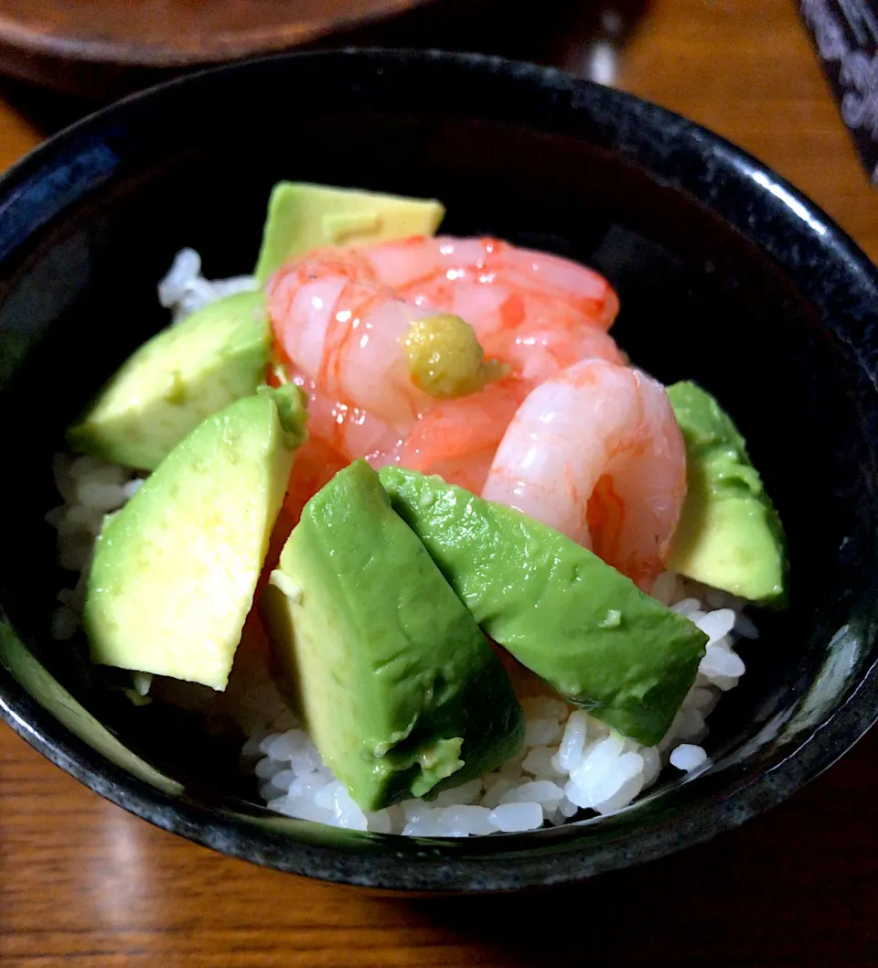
For this image, determine the depth of the green avocado slice located at (384, 651).
Answer: About 0.196 metres.
distance from the green avocado slice located at (384, 651) to point (75, 248)?
Answer: About 0.103 metres.
what's the real distance point (147, 166) to point (142, 288)
Answer: About 0.027 metres.
Could you check if point (75, 248) is closer to the camera than 0.4 metres? (Y/N)
Answer: Y.
What's the depth to point (147, 166)?
Answer: About 0.254 metres.
Please tell me the depth of point (142, 288) as seen from the camera.
Answer: About 0.271 metres.
does point (677, 238) sit further than 0.34 metres away from the lens
(Y/N)
Answer: N.
